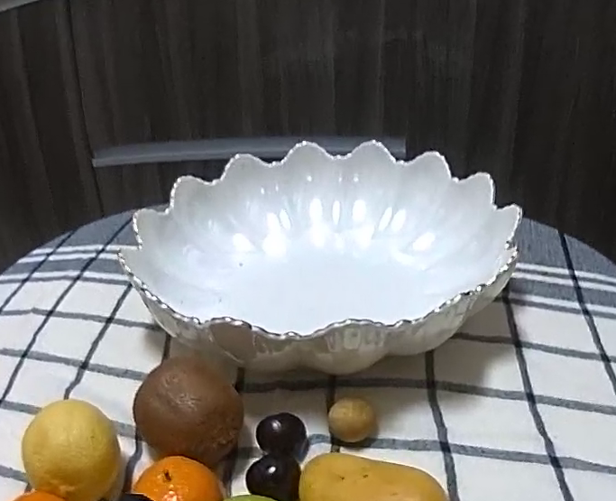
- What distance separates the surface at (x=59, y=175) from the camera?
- Roughly 1046 mm
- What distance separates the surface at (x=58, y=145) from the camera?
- Roughly 1012 mm
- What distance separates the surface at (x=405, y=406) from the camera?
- Roughly 317 mm
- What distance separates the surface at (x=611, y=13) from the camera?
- Roughly 736 mm
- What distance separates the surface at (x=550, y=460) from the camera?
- Roughly 266 mm
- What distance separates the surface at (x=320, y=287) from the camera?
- Roughly 434 mm
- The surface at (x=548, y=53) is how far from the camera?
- Roughly 793 mm
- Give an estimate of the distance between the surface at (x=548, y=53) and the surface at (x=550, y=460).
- Roughly 727 mm
